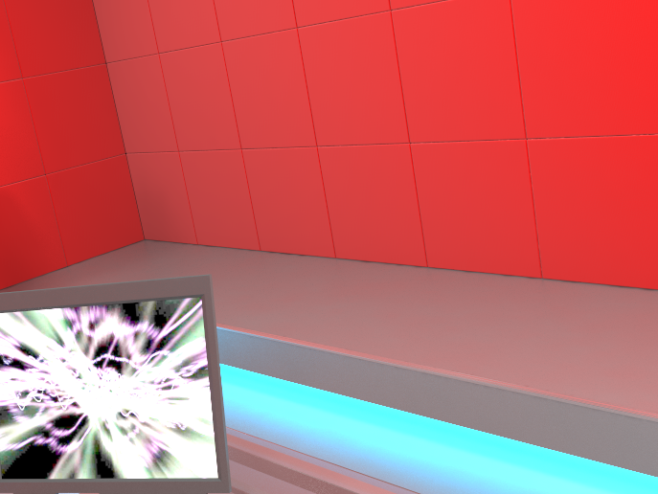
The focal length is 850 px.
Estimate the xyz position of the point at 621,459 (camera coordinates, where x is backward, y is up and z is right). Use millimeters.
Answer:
(-2079, -504, 692)

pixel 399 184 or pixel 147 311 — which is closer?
pixel 147 311

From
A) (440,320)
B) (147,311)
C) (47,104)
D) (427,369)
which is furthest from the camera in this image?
(47,104)

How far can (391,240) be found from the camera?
3.48 metres

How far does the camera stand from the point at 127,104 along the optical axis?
14.8 feet

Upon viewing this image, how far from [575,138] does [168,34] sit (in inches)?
84.5

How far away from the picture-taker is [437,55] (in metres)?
3.06

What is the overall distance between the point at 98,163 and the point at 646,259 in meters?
2.91

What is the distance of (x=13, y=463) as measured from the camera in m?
1.09

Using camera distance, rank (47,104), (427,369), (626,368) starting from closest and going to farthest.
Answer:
(626,368)
(427,369)
(47,104)

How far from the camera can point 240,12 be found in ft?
12.1

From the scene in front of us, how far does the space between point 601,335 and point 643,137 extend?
63 cm

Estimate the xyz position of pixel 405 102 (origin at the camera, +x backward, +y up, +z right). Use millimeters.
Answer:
(-3217, 545, 288)

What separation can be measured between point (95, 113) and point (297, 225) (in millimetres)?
1434

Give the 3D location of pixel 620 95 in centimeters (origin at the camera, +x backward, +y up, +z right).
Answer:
(-265, 47, 89)

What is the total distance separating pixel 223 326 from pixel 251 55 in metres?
1.31

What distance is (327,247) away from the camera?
375 centimetres

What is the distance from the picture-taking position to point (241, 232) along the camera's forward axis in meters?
4.14

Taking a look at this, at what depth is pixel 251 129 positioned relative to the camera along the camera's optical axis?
386 cm

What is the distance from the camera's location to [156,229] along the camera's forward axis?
15.3 ft

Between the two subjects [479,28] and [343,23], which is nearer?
[479,28]

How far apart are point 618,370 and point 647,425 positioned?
0.26 meters

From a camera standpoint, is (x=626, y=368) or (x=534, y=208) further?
(x=534, y=208)
